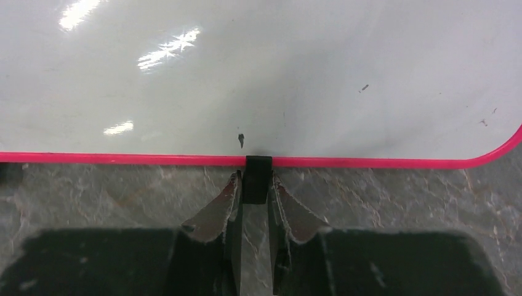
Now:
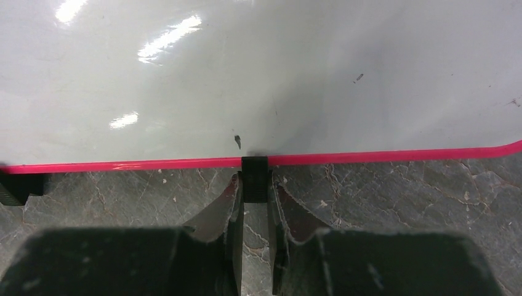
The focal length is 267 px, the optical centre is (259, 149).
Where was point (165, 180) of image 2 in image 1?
hidden
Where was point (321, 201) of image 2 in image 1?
hidden
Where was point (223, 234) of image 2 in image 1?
on the gripper
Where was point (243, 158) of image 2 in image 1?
moved
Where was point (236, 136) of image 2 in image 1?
moved
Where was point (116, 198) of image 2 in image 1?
hidden
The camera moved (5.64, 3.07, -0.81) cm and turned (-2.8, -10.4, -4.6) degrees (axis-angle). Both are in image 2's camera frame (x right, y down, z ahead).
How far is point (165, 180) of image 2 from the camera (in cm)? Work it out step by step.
Match in image 1: hidden, so can't triangulate
Depth by eye ~ 17.2 cm
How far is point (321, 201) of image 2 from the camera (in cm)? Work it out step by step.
Match in image 1: hidden, so can't triangulate
Depth by eye ~ 15.8 cm
